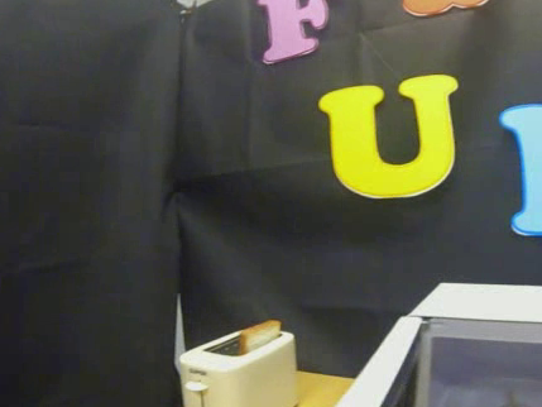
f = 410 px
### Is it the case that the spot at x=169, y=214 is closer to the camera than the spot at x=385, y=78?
no

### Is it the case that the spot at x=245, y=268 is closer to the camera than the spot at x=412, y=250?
no

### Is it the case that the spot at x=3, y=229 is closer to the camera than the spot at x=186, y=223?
yes

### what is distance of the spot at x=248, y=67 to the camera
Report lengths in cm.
Maybe 110.5cm.

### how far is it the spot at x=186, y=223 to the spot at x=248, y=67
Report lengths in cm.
About 52.5cm apart.

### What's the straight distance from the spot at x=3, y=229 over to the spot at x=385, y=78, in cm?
Looks like 90.3cm.

